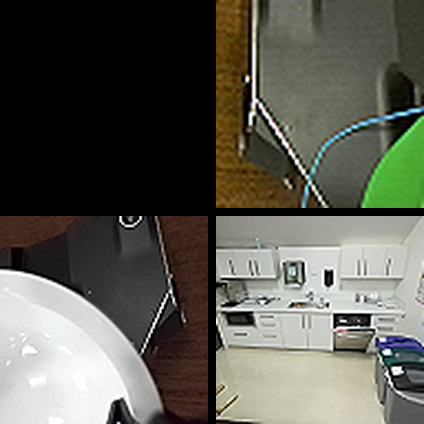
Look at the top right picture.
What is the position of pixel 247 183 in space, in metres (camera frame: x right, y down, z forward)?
(-0.166, 0.182, 0.674)

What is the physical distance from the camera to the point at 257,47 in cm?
43.3

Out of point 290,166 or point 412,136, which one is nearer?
point 412,136

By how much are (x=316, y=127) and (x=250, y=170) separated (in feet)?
1.064

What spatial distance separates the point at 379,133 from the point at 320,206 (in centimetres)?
13.4

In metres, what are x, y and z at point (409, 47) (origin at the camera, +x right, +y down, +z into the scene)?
(0.157, -0.099, 0.537)

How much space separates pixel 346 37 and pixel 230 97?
0.343m

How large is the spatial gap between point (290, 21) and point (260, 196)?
1.329 ft

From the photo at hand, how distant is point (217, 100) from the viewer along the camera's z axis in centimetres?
67.6

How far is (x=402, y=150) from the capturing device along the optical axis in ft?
0.495

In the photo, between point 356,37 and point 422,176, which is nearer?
point 422,176

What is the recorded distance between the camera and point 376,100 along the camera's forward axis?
45.1 cm

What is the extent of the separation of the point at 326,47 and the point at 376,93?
0.337 ft

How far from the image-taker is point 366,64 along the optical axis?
1.535 ft

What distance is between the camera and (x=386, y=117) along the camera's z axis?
434mm

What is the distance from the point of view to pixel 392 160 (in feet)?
0.509

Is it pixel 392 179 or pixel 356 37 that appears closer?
pixel 392 179

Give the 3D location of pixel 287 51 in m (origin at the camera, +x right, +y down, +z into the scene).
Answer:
(-0.049, -0.077, 0.444)

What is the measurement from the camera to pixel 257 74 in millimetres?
421

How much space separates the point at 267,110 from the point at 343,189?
148mm

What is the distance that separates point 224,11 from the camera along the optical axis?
708 millimetres
